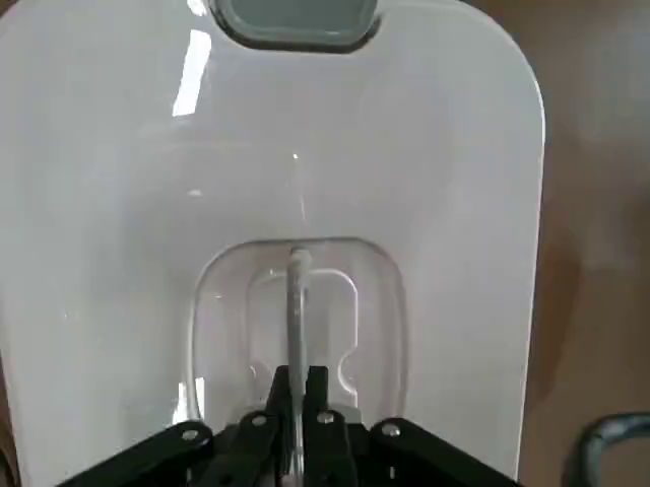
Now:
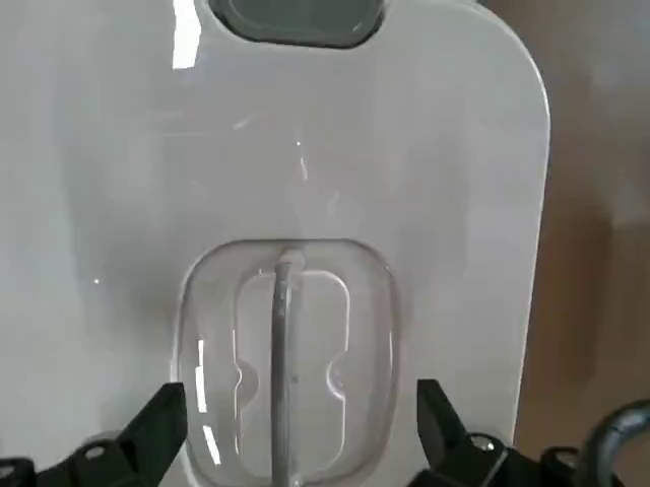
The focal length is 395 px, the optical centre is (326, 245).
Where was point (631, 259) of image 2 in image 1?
[600, 293]
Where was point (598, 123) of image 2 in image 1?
[586, 173]
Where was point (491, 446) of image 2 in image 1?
on the gripper
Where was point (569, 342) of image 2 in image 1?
[537, 360]
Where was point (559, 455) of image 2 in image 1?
on the gripper
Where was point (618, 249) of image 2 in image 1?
[590, 283]
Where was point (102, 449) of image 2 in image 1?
on the gripper
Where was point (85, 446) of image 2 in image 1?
on the gripper
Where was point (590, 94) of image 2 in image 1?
[582, 147]
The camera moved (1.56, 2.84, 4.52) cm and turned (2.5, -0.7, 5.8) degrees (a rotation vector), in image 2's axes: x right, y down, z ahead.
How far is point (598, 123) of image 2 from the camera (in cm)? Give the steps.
In image 1: (586, 173)
Lens distortion: small
With the camera's turn undone = (586, 173) rotated by (-2.5, 0.7, -5.8) degrees = (583, 164)
Shift in y = 164 - 123 = 41 px
Pixels from centre = 164 - 245 = -81 px
Depth = (focal length * move down - pixels from centre * move ahead) / shift = (395 * 2.84 - (-81) * 4.52) / 41 = (1121.8 - (-366.12)) / 41 = 1487.92 / 41 = 36.3 cm
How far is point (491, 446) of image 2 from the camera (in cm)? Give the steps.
In image 1: it moves with the camera, so can't triangulate
Depth by eye ≈ 9.3 cm
